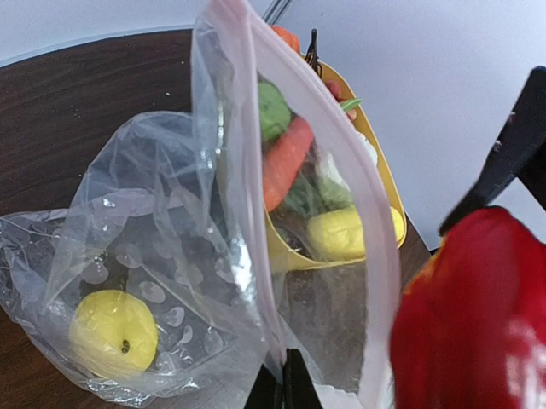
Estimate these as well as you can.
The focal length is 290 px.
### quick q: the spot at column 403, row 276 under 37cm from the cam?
no

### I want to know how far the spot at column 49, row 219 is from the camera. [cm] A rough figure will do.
Close to 24cm.

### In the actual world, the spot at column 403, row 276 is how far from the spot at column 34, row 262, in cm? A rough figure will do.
55cm

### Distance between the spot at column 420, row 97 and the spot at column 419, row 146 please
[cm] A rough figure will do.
My estimate is 10cm.

